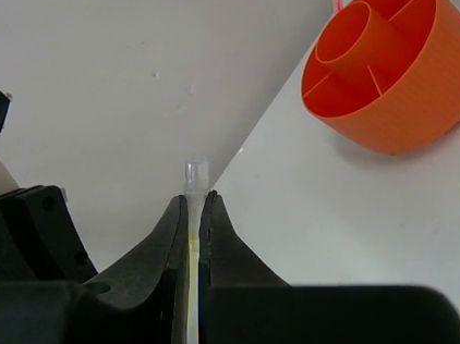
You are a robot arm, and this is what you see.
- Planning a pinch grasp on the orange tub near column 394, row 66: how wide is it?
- Approximately 13.3 centimeters.
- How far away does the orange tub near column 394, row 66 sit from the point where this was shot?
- Approximately 35.7 centimeters.
